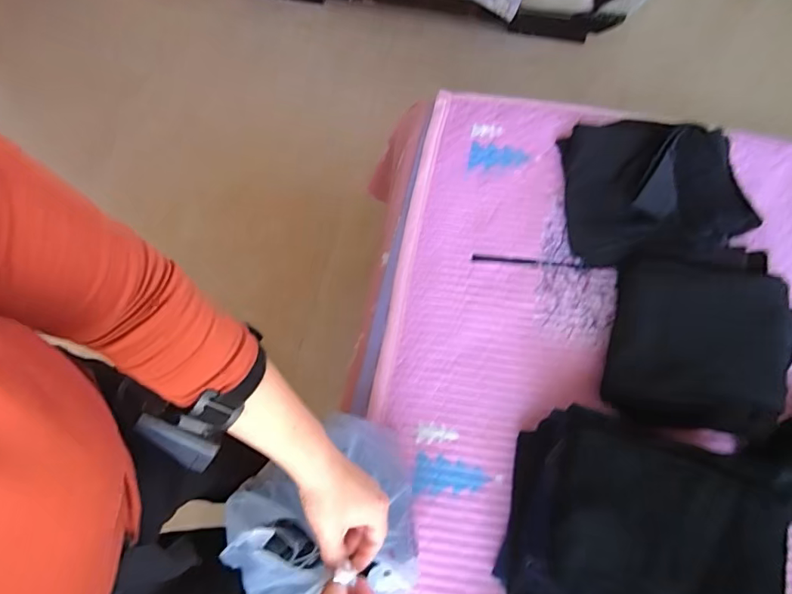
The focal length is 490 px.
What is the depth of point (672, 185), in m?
0.765
